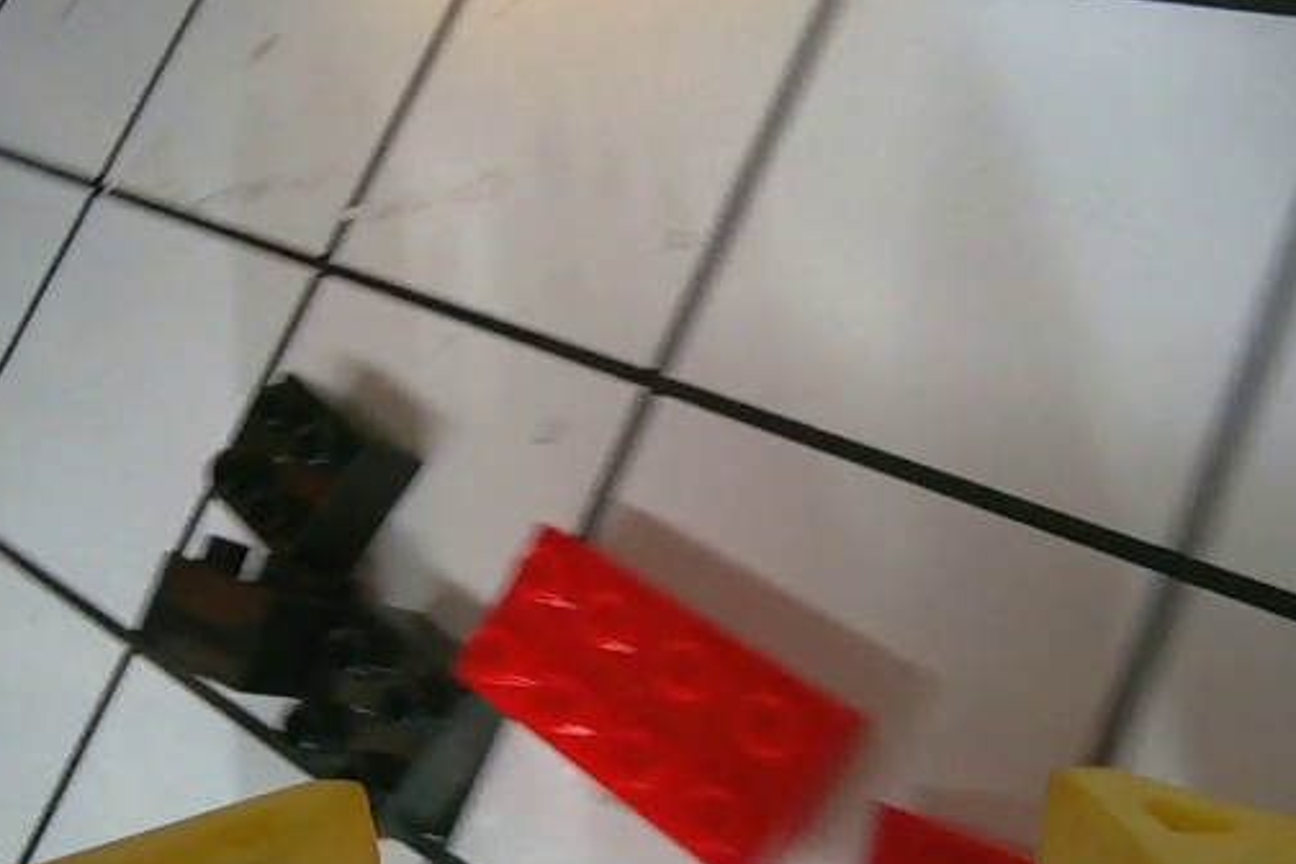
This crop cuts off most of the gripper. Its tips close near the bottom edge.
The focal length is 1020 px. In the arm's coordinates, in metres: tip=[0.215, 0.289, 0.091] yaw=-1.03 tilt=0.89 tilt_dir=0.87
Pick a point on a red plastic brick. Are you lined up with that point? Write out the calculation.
Red plastic brick: pixel (711, 739)
Going straight down, the gripper lands at: (875, 832)
Offset right in the image ≈ -0.022 m
Offset up in the image ≈ 0.014 m
Image right, in the arm's axes = (cos(yaw), sin(yaw)) = (cos(-1.03), sin(-1.03)) = (0.515, -0.857)
Image up, in the arm's axes = (-sin(yaw), cos(yaw)) = (0.857, 0.515)
Move = offset right × image right + offset up × image up = -0.022 × (0.515, -0.857) + 0.014 × (0.857, 0.515) = (0.001, 0.026) m
Target = tip + move = (0.215, 0.289) + (0.001, 0.026) = (0.216, 0.315) m
Distance to move = √(0.001² + 0.026²) = 0.026 m
Lined up (within 0.02 m)? 0.026 ≥ 0.02, so no
